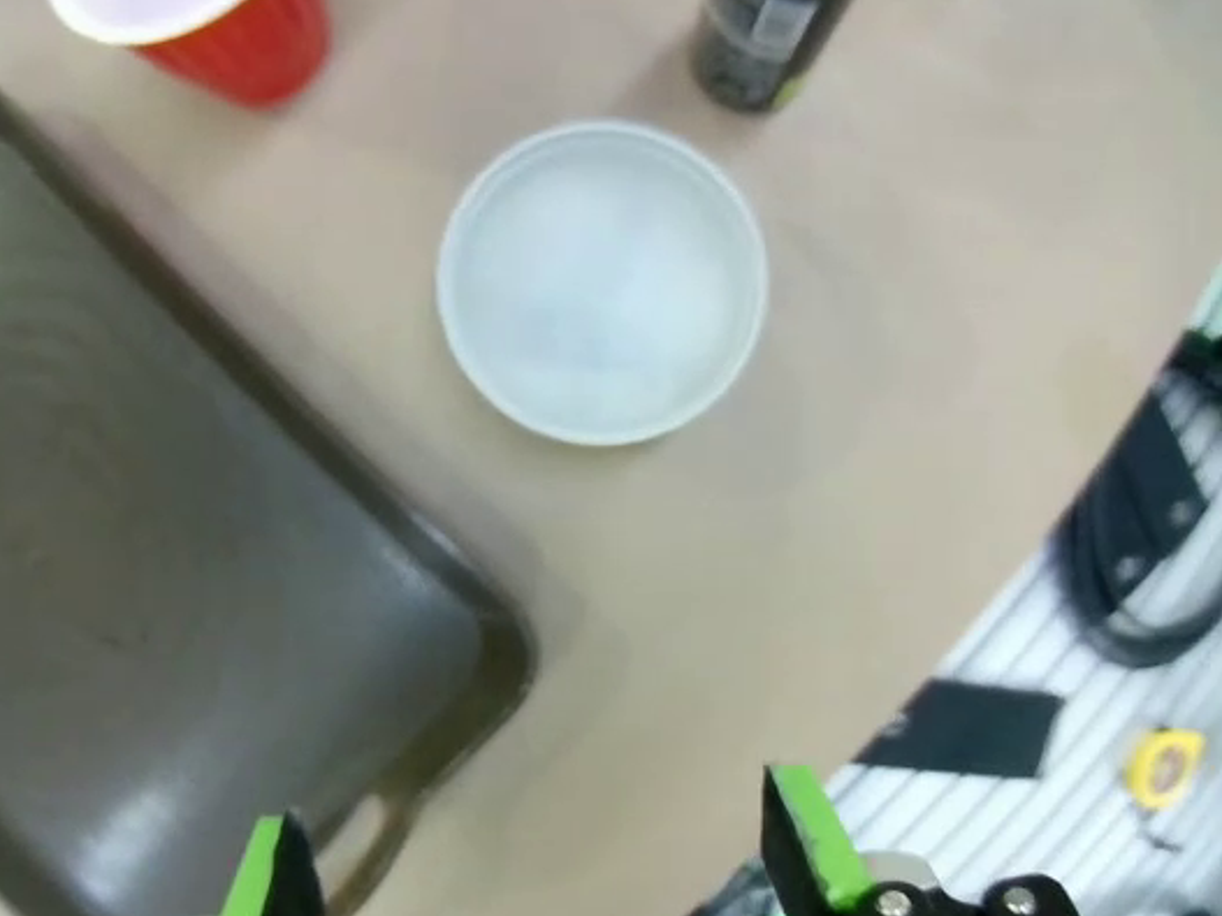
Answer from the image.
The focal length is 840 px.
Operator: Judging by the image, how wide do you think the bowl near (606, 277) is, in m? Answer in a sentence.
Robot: The width of the bowl near (606, 277) is 0.128 metres.
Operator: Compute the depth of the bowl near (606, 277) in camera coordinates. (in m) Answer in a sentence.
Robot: Measured from the camera, the bowl near (606, 277) is 0.322 metres away.
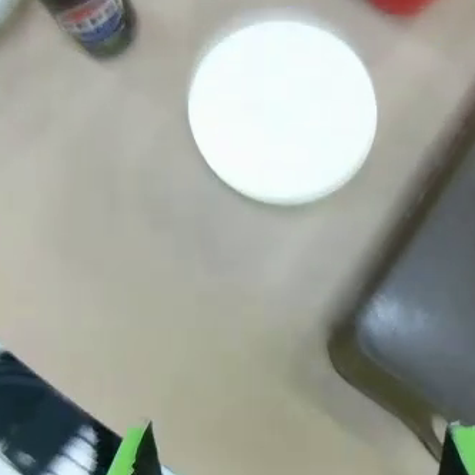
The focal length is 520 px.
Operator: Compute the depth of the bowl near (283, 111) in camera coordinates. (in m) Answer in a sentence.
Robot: Measured from the camera, the bowl near (283, 111) is 0.304 metres away.
